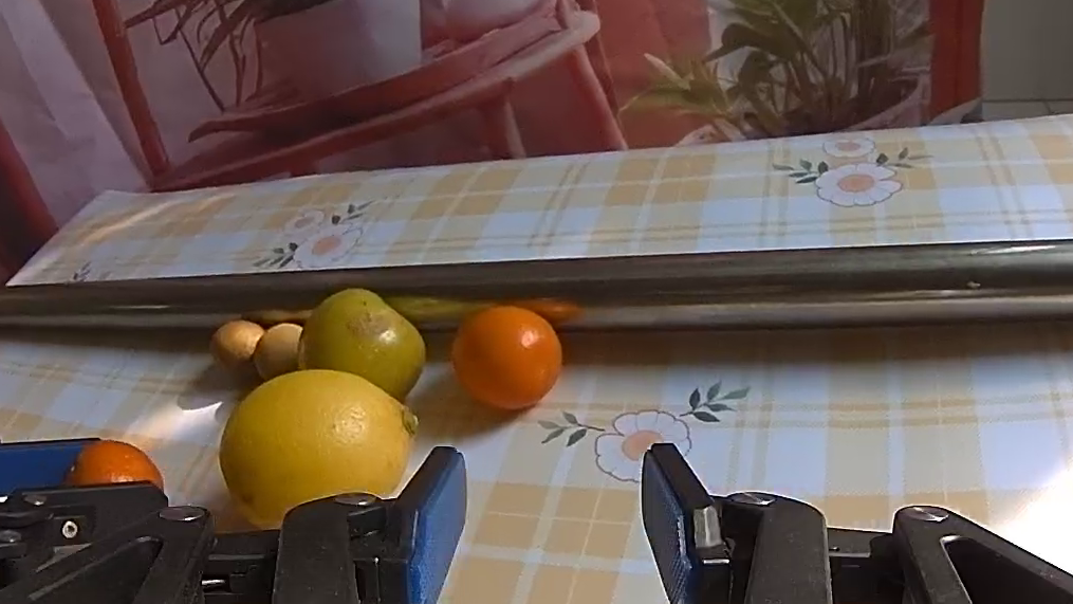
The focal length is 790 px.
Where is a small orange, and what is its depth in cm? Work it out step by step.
Pixel: (509, 357)
Opposite edges: (455, 340), (558, 374)
Size in the image = sqrt((558 - 455)**2 + (374 - 340)**2) = 108 px
Real size ~ 3.8 cm
Depth = focal length * real size / size in the image = 790 * 3.8 / 108 = 27.8 cm
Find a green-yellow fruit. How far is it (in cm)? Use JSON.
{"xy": [314, 433], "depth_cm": 22.8}
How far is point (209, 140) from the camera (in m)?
0.644
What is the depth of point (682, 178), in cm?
37.8
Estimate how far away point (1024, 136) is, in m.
0.331
